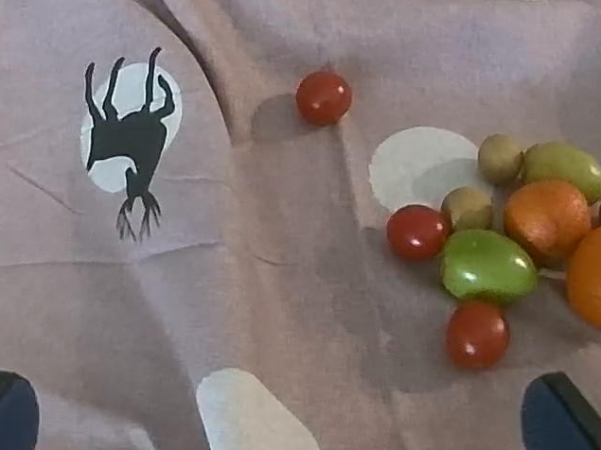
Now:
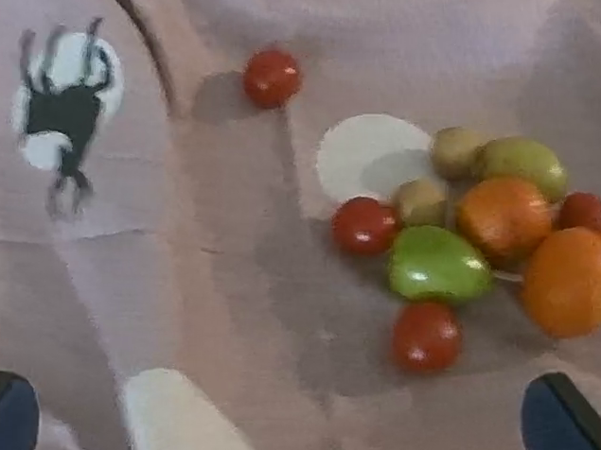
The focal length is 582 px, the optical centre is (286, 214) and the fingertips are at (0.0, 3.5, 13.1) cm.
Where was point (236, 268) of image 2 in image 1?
[299, 279]
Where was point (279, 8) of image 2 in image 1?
[327, 30]
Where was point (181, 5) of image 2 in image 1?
[234, 33]
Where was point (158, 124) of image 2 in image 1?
[220, 146]
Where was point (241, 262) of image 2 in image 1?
[304, 272]
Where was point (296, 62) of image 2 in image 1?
[346, 81]
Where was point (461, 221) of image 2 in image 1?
[508, 224]
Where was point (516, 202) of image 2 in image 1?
[558, 203]
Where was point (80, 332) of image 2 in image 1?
[155, 342]
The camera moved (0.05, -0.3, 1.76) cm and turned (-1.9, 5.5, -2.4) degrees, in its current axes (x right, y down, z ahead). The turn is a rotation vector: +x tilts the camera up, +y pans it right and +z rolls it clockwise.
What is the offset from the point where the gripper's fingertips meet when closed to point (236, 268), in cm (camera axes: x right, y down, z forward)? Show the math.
Same point in image 1: (299, 279)
Lens distortion: small
Corrected for the turn = (299, 279) rotated by (1.9, -5.5, 2.4) degrees = (241, 259)
Shift in y = 259 − 268 = -9 px, too small to triangulate
Estimated depth ≈ 25.4 cm
Right of the camera = (x − centre x) × depth / focal length = (236 − 286) × 25.4 / 582 = -2.2 cm
Down from the camera = (y − centre y) × depth / focal length = (268 − 214) × 25.4 / 582 = 2.4 cm
From the fingertips = (right, down, depth) − fingertips = (-2.2, 2.4, 25.4) − (0.0, 3.5, 13.1) = (-2.2, -1.1, 12.3) cm
Between the fingers? no
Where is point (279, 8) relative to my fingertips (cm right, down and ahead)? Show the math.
Same point in image 1: (327, 30)
Lens distortion: small
Corrected for the turn = (327, 30) rotated by (1.9, -5.5, 2.4) degrees = (279, 10)
Shift in y = 10 − 8 = 2 px, too small to triangulate
Estimated depth ≈ 31.5 cm
Right of the camera ≈ -0.4 cm
Down from the camera ≈ -11.7 cm
From the fingertips = (right, down, depth) − fingertips = (-0.4, -11.7, 31.5) − (0.0, 3.5, 13.1) = (-0.4, -15.2, 18.4) cm
Between the fingers? no
